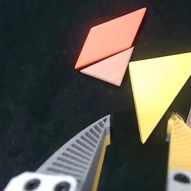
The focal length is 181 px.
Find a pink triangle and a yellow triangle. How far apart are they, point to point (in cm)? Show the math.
Pink triangle: pixel (110, 69), depth ~ 14.5 cm
Yellow triangle: pixel (157, 87), depth ~ 14.8 cm
Gap in the image plane ~ 4.1 cm
Depth gap = 14.8 - 14.5 = 0.3 cm
Straight-line distance = sqrt(gap in the image plane**2 + depth gap**2) = sqrt(4.1**2 + 0.3**2) = 4.1 cm
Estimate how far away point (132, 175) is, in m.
0.16
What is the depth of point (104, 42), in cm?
14.3
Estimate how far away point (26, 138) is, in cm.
14.8
